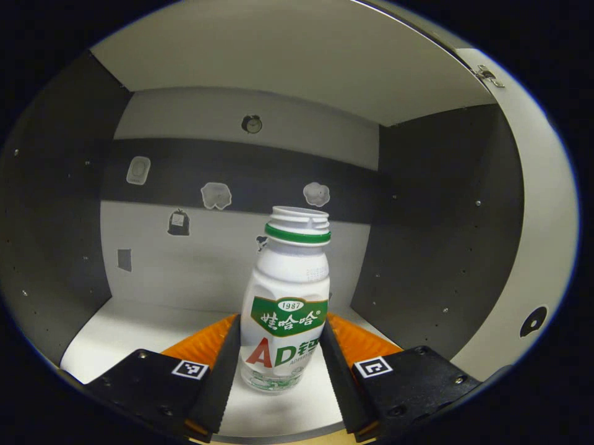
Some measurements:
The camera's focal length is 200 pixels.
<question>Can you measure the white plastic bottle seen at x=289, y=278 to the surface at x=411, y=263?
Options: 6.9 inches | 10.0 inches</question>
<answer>10.0 inches</answer>
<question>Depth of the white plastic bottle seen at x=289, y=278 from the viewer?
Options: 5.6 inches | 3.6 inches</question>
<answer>3.6 inches</answer>
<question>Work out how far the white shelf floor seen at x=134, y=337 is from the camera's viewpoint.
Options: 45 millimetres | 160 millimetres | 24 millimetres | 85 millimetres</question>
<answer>160 millimetres</answer>
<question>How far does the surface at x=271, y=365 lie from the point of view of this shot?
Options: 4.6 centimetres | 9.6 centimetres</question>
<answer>9.6 centimetres</answer>
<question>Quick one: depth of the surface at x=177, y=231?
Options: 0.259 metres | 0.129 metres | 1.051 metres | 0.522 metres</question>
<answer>0.259 metres</answer>
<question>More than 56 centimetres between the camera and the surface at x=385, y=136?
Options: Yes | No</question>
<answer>No</answer>
